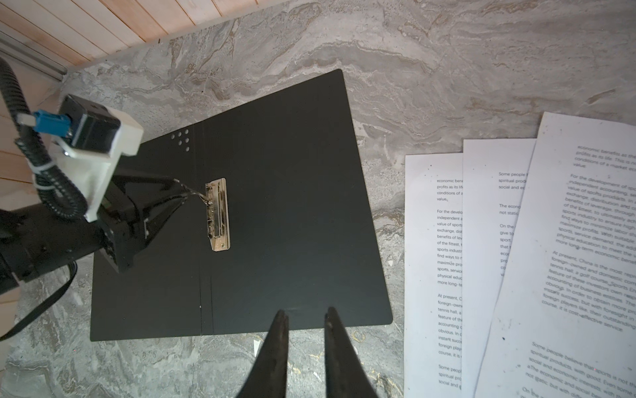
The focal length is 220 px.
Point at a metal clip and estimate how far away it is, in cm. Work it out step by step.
Pixel: (215, 187)
Edges: (215, 180), (219, 250)
Apparent size = sqrt((219 - 215)**2 + (250 - 180)**2) = 70 px
Physical size ~ 10.0 cm
Distance = focal length * physical size / apparent size = 220 * 10.0 / 70 = 31.4 cm
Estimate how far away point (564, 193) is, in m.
0.216
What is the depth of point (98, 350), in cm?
36.6
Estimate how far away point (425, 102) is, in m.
0.268
